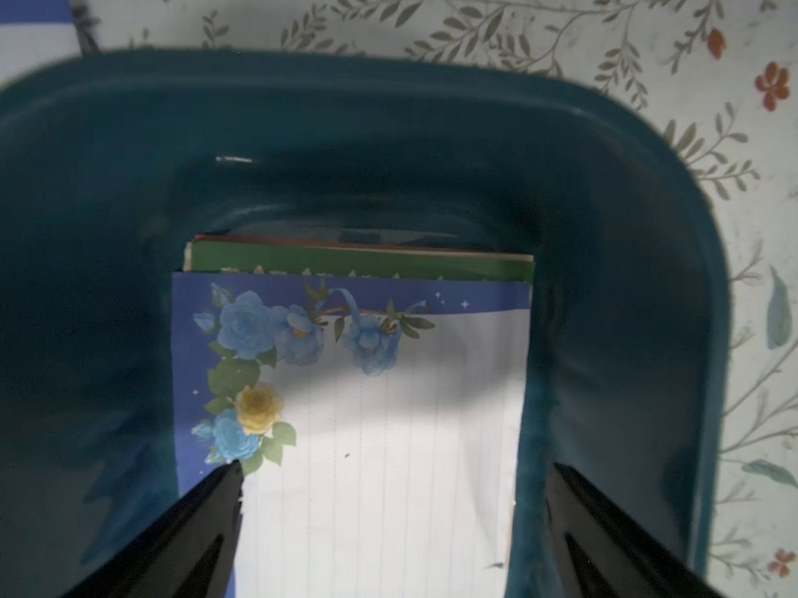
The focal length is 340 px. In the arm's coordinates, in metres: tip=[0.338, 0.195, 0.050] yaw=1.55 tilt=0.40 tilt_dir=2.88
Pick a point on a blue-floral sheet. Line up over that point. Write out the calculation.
Blue-floral sheet: pixel (389, 415)
Spot straight below the gripper: (391, 426)
Gap right in the image: about -0.001 m
Gap up in the image: about 0.004 m
Image right, in the arm's axes = (cos(yaw), sin(yaw)) = (cos(1.55), sin(1.55)) = (0.021, 1.000)
Image up, in the arm's axes = (-sin(yaw), cos(yaw)) = (-1.000, 0.021)
Move = gap right * image right + gap up * image up = -0.001 * (0.021, 1.000) + 0.004 * (-1.000, 0.021) = (-0.004, -0.001) m
Goal = tip + move = (0.338, 0.195) + (-0.004, -0.001) = (0.334, 0.194) m
Length of the move = sqrt((-0.004)^2 + (-0.001)^2) = 0.004 m
Already lined up (within 0.02 m)? 0.004 < 0.02, so yes
